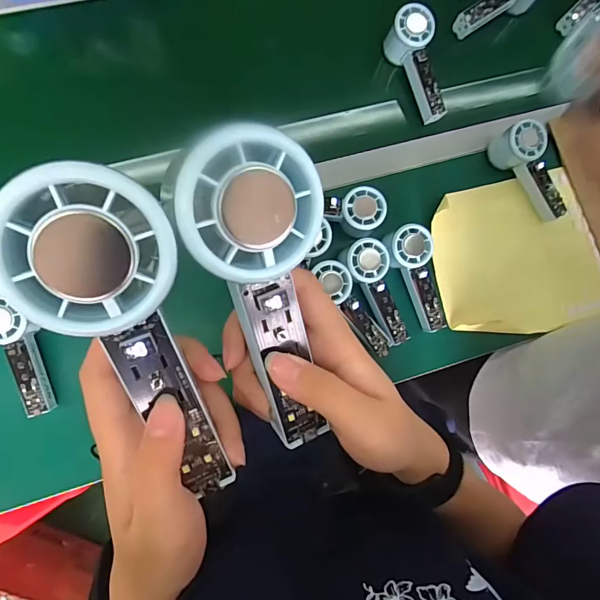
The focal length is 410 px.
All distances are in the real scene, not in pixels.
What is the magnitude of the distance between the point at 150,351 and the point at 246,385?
0.065 meters

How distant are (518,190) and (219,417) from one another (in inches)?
23.38

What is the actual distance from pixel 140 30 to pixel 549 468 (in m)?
0.857

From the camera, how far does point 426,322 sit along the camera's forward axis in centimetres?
57.8

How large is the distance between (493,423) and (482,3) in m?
0.609

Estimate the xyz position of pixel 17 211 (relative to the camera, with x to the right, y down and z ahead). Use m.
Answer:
(-0.090, -0.028, 0.131)

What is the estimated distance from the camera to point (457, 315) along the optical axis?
610mm

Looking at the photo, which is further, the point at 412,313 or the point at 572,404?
the point at 412,313

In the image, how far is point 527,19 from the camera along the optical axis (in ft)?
2.197

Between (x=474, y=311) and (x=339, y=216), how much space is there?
0.246 meters

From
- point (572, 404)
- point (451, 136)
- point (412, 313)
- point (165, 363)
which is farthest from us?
point (451, 136)

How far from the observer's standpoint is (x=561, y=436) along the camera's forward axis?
457mm

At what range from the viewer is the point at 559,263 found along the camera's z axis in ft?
2.216

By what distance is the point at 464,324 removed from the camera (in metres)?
0.594

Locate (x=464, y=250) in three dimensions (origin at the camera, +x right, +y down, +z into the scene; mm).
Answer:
(238, -71, 599)

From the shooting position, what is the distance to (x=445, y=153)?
687mm

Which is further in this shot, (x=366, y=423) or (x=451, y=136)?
(x=451, y=136)

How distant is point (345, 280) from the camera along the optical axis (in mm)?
538

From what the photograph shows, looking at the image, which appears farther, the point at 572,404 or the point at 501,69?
the point at 501,69

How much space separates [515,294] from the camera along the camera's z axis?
615mm

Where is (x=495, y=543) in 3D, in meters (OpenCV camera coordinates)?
(0.136, 0.170, 0.284)

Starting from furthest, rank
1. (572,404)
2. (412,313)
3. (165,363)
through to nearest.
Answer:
(412,313), (572,404), (165,363)

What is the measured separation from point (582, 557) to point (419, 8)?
64.6 cm
